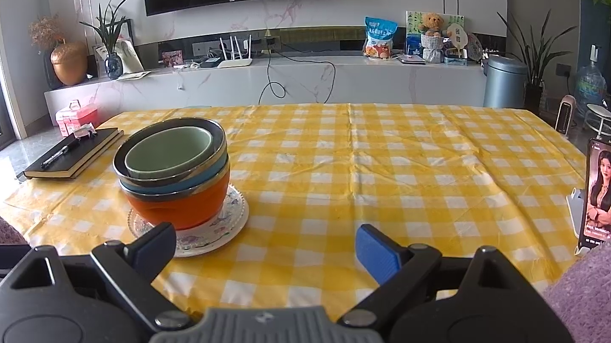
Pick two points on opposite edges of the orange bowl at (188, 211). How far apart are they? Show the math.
Real size ≈ 10.0 cm
Opposite edges: (136, 211), (227, 190)
Size in pixels = √((227 - 136)² + (211 - 190)²) = 93 px
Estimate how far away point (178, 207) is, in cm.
30.1
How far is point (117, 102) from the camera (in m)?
1.981
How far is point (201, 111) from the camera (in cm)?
78.4
